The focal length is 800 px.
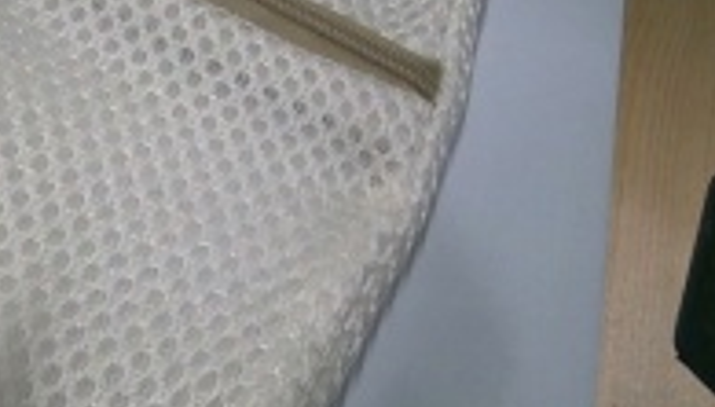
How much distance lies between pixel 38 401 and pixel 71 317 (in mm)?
13

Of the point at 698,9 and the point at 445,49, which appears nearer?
the point at 445,49

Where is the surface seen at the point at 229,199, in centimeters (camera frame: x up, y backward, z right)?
(0.1, -12.6, -2.1)

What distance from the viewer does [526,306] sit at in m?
0.138

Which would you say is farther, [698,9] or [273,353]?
[698,9]

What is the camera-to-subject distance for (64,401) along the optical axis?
0.344ft

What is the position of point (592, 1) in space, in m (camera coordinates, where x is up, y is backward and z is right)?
(0.043, -0.178, 0.049)

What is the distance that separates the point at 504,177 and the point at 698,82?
7.5cm

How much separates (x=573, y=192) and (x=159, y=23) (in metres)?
0.081

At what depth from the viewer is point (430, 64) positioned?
14.6cm

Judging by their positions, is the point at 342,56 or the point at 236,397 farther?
the point at 342,56

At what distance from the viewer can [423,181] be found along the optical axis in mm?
137

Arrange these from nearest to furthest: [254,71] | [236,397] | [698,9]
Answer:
[236,397] < [254,71] < [698,9]

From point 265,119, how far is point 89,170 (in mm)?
30

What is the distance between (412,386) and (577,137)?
6.3 centimetres

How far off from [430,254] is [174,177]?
0.148 ft

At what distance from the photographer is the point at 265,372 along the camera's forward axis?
0.368 ft

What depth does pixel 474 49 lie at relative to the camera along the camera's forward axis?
6.36 inches

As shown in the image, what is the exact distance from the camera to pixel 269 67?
0.450 feet

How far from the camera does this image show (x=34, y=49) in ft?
0.425

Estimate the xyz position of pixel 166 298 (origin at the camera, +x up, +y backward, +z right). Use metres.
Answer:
(-0.014, -0.116, -0.029)

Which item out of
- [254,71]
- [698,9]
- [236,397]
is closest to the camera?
[236,397]

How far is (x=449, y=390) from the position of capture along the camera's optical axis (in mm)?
126
